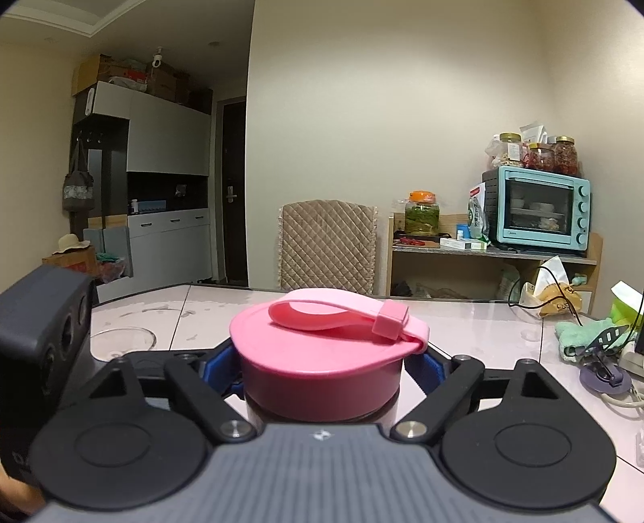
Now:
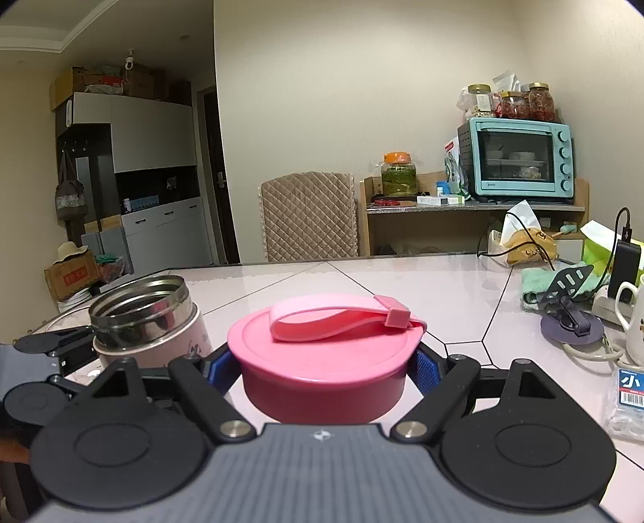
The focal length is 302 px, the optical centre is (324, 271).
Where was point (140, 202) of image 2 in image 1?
[148, 205]
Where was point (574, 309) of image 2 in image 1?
[608, 362]
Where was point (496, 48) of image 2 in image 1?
[526, 97]
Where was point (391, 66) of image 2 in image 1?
[425, 103]
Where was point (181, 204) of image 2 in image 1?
[188, 214]
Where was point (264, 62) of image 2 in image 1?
[298, 82]
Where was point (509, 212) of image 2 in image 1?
[543, 266]
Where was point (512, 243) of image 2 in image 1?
[545, 297]
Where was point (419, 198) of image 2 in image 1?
[442, 240]
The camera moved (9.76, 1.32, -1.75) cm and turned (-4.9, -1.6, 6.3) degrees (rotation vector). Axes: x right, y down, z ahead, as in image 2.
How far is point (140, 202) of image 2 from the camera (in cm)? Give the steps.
Match in image 1: (148, 205)
Lens distortion: too large to triangulate
Depth by eye ≈ 232.6 cm
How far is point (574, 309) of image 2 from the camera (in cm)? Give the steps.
Match in image 1: (608, 362)
Lens distortion: too large to triangulate
Depth by eye ≈ 25.5 cm
